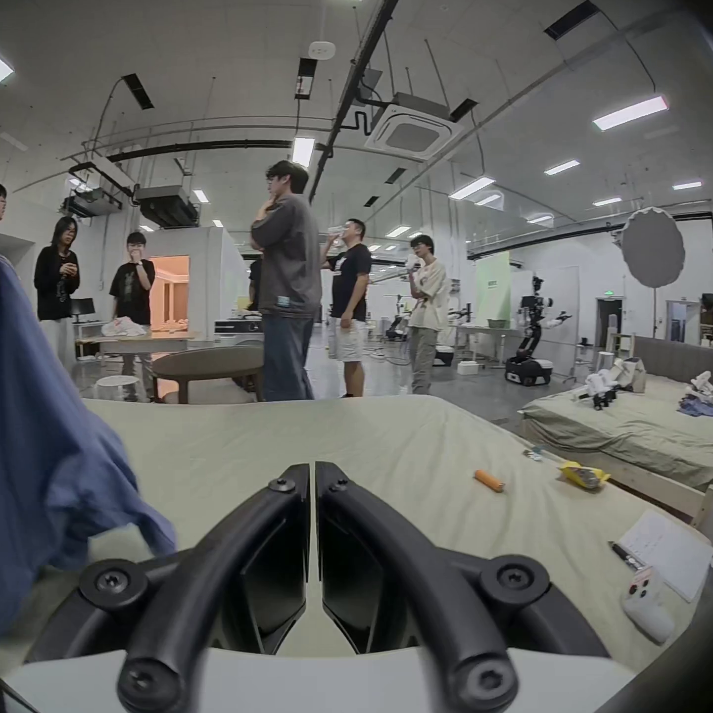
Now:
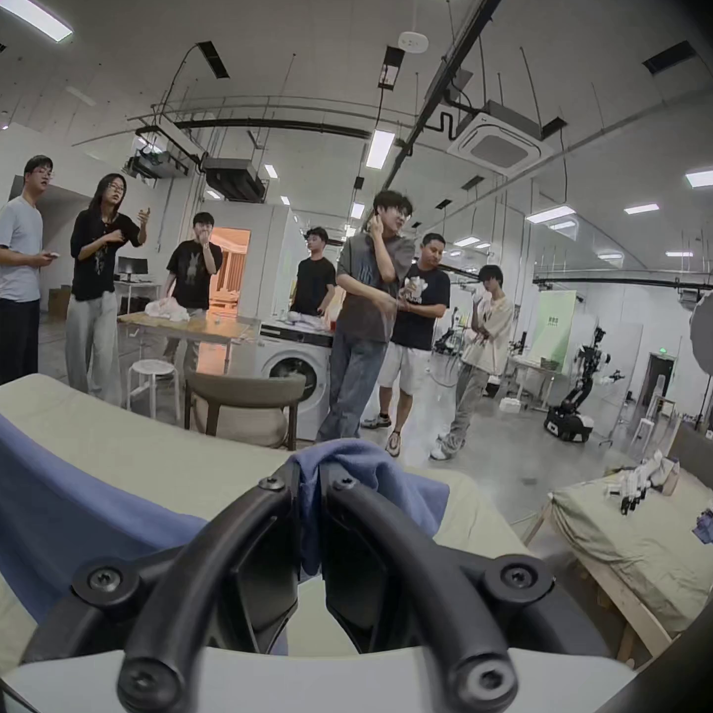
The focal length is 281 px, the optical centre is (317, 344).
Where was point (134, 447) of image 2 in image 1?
[113, 418]
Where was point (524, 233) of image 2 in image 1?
[451, 214]
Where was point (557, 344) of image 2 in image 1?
[500, 304]
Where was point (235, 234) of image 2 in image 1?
[175, 263]
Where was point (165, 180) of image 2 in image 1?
[100, 217]
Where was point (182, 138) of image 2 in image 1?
[114, 171]
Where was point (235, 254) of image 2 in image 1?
[177, 284]
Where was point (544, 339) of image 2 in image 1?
[487, 302]
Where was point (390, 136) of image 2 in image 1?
[310, 141]
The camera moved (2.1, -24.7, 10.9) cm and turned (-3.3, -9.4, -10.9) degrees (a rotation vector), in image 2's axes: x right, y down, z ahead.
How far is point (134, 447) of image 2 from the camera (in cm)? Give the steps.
Match in image 1: (113, 418)
Lens distortion: too large to triangulate
Depth by eye: about 73.3 cm
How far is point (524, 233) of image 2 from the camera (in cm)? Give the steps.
Match in image 1: (451, 214)
Lens distortion: too large to triangulate
Depth by eye: about 550.2 cm
